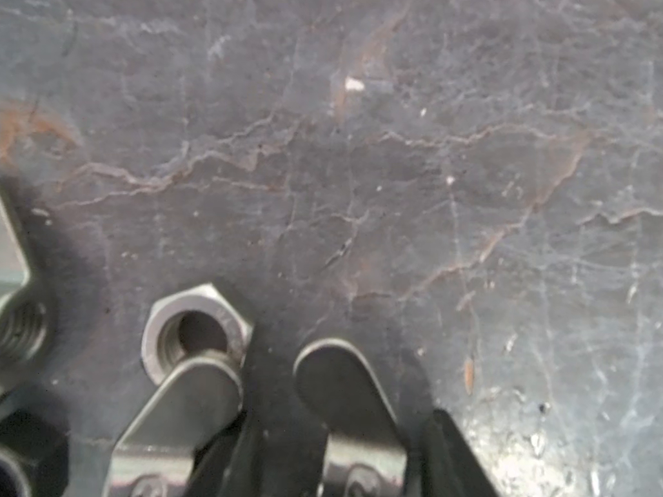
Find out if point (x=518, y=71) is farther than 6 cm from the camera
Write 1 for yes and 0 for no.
1
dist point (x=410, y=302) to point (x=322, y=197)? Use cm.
3.0 cm
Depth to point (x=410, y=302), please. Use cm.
10.0 cm
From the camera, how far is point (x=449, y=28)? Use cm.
9.1 cm
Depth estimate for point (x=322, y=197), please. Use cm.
9.7 cm
